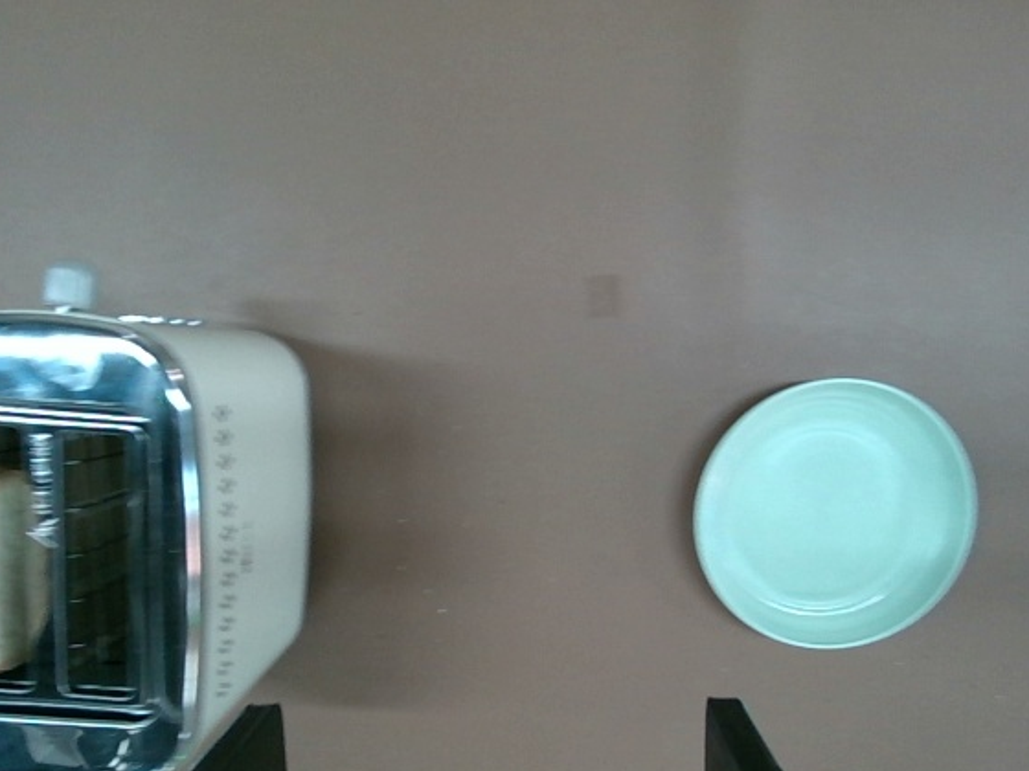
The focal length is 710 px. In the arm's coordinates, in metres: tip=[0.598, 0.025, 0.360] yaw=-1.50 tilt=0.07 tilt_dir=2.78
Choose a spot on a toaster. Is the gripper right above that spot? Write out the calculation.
Toaster: at (131, 448)
Where the gripper would land: (544, 459)
Error right in the picture ≈ -0.197 m
Error up in the picture ≈ 0.037 m
Picture right, in the arm's axes = (cos(yaw), sin(yaw)) = (cos(-1.50), sin(-1.50)) = (0.071, -0.997)
Picture up, in the arm's axes = (-sin(yaw), cos(yaw)) = (0.997, 0.071)
Move = error right × picture right + error up × picture up = -0.197 × (0.071, -0.997) + 0.037 × (0.997, 0.071) = (0.023, 0.199) m
New position = tip + move = (0.598, 0.025) + (0.023, 0.199) = (0.621, 0.224) m
Distance to move = √(0.023² + 0.199²) = 0.200 m
Lined up (within 0.02 m)? 0.200 ≥ 0.02, so no
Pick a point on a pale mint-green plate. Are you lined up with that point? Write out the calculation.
Pale mint-green plate: at (835, 505)
Where the gripper would land: (544, 459)
Error right in the picture ≈ 0.215 m
Error up in the picture ≈ -0.036 m
Picture right, in the arm's axes = (cos(yaw), sin(yaw)) = (cos(-1.50), sin(-1.50)) = (0.071, -0.997)
Picture up, in the arm's axes = (-sin(yaw), cos(yaw)) = (0.997, 0.071)
Move = error right × picture right + error up × picture up = 0.215 × (0.071, -0.997) + (-0.036) × (0.997, 0.071) = (-0.021, -0.217) m
New position = tip + move = (0.598, 0.025) + (-0.021, -0.217) = (0.577, -0.192) m
Distance to move = √((-0.021)² + (-0.217)²) = 0.218 m
Lined up (within 0.02 m)? 0.218 ≥ 0.02, so no
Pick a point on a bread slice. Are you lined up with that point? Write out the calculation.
Bread slice: at (0, 582)
Where the gripper would land: (544, 459)
Error right in the picture ≈ -0.269 m
Error up in the picture ≈ -0.029 m
Picture right, in the arm's axes = (cos(yaw), sin(yaw)) = (cos(-1.50), sin(-1.50)) = (0.071, -0.997)
Picture up, in the arm's axes = (-sin(yaw), cos(yaw)) = (0.997, 0.071)
Move = error right × picture right + error up × picture up = -0.269 × (0.071, -0.997) + (-0.029) × (0.997, 0.071) = (-0.048, 0.266) m
New position = tip + move = (0.598, 0.025) + (-0.048, 0.266) = (0.550, 0.291) m
Distance to move = √((-0.048)² + 0.266²) = 0.270 m
Lined up (within 0.02 m)? 0.270 ≥ 0.02, so no
